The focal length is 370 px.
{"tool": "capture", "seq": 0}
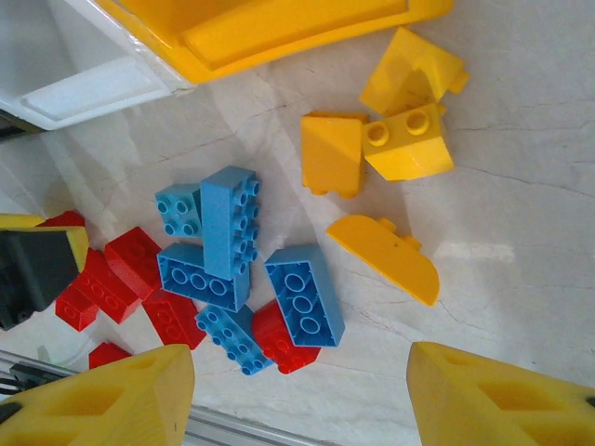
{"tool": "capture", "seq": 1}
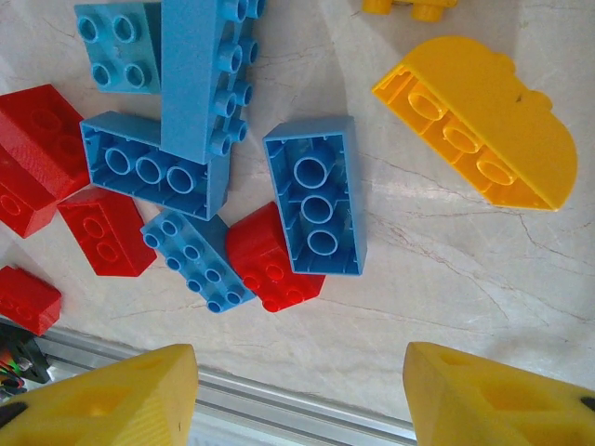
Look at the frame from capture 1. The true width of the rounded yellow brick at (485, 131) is 3.6 centimeters.
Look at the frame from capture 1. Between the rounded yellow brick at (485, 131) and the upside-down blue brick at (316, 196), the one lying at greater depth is the upside-down blue brick.
